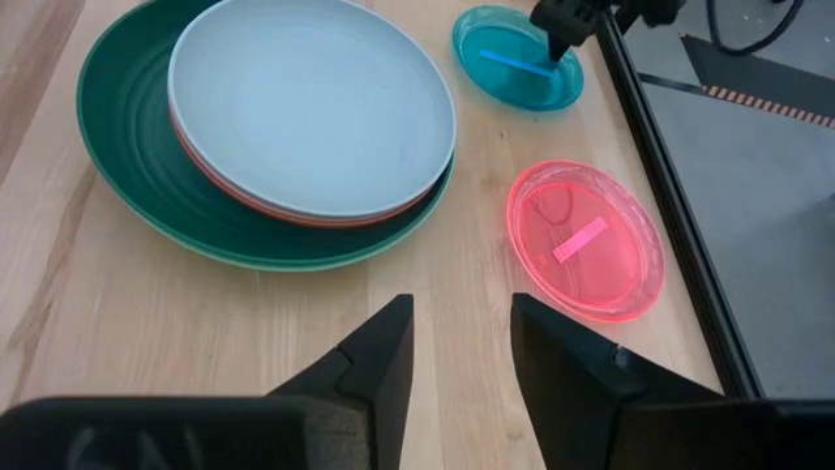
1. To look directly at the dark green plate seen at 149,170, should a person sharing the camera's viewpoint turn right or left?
left
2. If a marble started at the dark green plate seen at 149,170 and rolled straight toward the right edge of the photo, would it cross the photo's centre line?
yes
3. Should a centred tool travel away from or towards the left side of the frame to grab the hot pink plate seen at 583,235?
away from
